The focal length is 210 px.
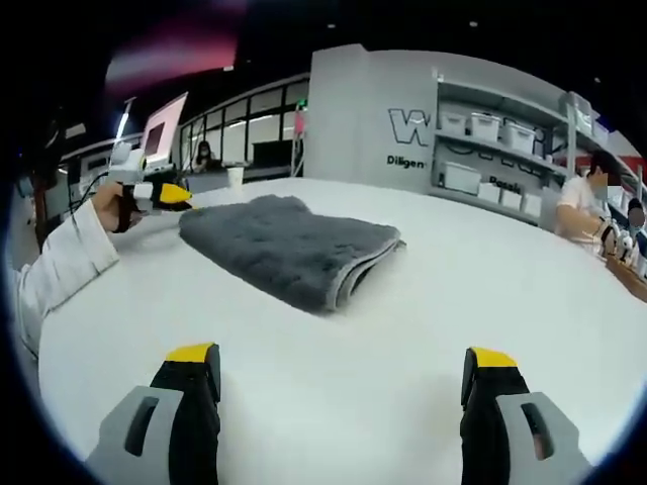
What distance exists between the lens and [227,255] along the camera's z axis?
0.223 meters

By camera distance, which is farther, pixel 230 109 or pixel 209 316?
pixel 230 109

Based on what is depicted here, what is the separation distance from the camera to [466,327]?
0.156 metres

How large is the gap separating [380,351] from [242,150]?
4.926 meters

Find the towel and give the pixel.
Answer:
[288,246]

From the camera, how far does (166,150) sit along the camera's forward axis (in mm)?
443

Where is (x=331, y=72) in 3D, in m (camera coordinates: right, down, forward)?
(-0.069, -2.441, 2.150)

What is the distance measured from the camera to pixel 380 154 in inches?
96.47

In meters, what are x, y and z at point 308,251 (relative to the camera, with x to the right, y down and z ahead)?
(-0.027, -0.001, 0.208)

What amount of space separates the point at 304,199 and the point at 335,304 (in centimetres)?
47.0

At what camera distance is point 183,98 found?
0.406 m

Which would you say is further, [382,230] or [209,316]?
[382,230]

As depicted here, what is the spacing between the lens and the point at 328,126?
252.0cm

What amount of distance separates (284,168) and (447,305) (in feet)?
9.602

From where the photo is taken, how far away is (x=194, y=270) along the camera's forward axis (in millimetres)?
213

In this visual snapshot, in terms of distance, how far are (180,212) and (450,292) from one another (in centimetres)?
60.2

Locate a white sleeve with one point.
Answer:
(54, 273)

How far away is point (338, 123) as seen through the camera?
2.460 meters

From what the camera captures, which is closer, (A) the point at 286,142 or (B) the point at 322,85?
(B) the point at 322,85
